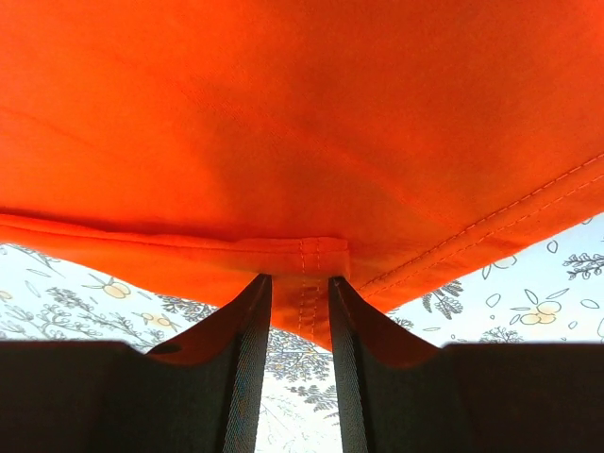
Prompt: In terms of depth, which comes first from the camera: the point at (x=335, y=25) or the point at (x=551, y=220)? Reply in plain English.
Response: the point at (x=335, y=25)

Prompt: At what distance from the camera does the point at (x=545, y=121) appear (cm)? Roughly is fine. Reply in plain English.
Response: I'd say 10 cm.

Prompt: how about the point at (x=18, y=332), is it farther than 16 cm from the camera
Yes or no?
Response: Yes.

